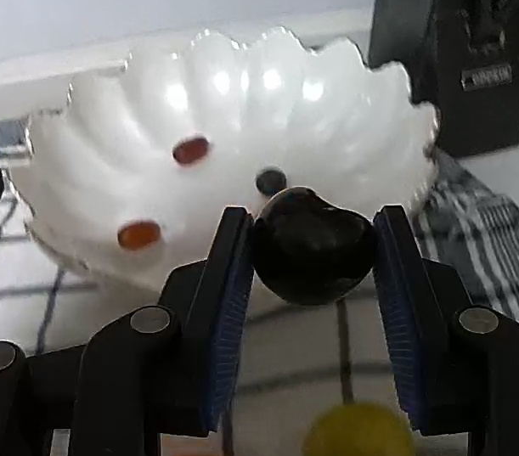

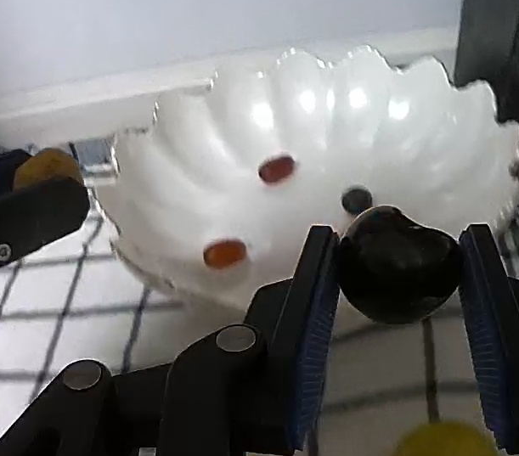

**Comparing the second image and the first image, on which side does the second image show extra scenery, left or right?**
Left

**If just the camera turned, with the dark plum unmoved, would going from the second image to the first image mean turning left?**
No

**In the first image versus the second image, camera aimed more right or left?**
Right

